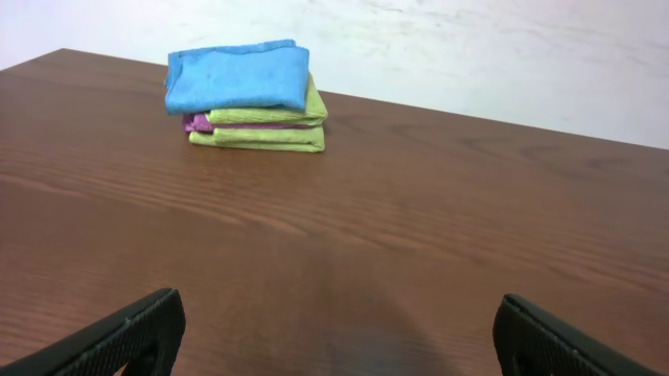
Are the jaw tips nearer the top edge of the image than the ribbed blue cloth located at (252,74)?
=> no
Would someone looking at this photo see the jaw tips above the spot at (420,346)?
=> yes
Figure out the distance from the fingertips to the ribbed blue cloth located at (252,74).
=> 36.9 cm
